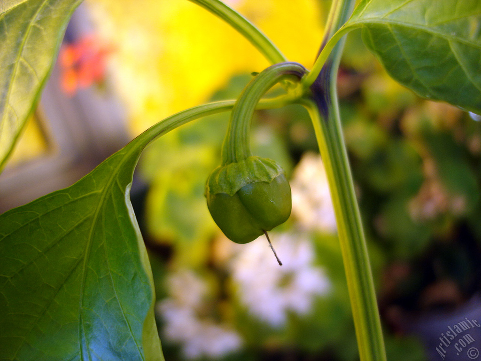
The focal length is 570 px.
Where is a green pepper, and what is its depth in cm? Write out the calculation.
Position in the image: (248, 198)
Endpoints: (213, 217), (285, 178)
Size in pixels = √((285 − 213)² + (217 − 178)²) = 82 px
True size ≈ 2.3 cm
Depth = focal length × true size / size in pixels = 570 × 2.3 / 82 = 16.0 cm
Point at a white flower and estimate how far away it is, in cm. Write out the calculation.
Position in the image: (278, 279)
Endpoints: (233, 272), (329, 284)
Size in pixels = √((329 − 233)² + (284 − 272)²) = 97 px
True size ≈ 6.5 cm
Depth = focal length × true size / size in pixels = 570 × 6.5 / 97 = 38.2 cm
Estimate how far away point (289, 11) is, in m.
0.441
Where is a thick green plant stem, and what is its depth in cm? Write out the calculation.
Position in the image: (249, 105)
Endpoints: (222, 164), (287, 62)
Size in pixels = √((287 − 222)² + (164 − 62)²) = 121 px
True size ≈ 3.3 cm
Depth = focal length × true size / size in pixels = 570 × 3.3 / 121 = 15.5 cm
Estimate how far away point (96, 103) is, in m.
0.523
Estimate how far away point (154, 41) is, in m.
0.488
